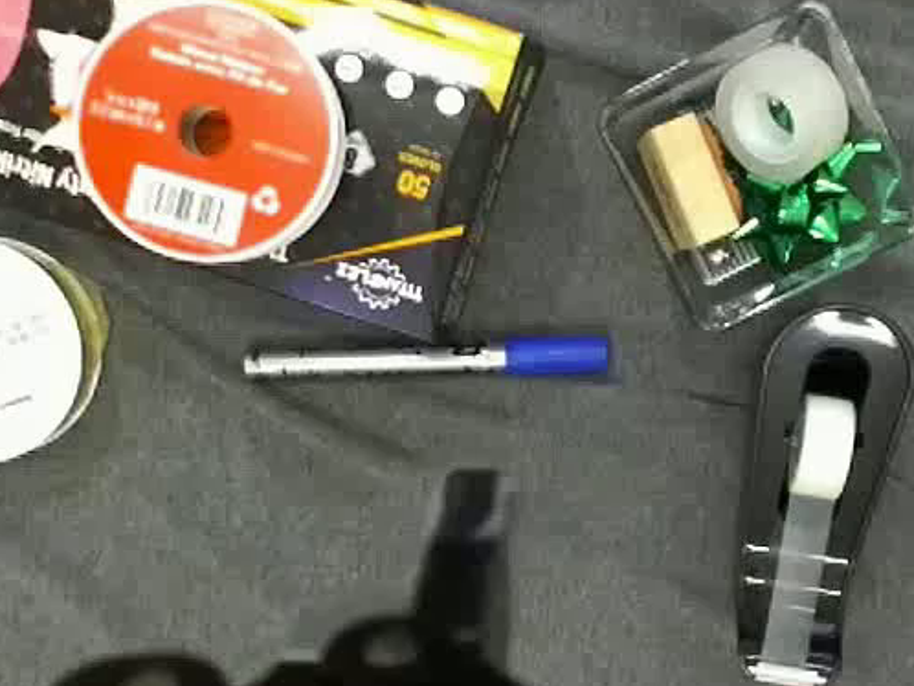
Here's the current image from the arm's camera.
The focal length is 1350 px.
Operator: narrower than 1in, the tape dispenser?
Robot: nope
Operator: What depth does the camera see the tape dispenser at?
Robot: Looks like 22.7in.
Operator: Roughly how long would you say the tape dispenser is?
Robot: I make the tape dispenser about 6.4in.
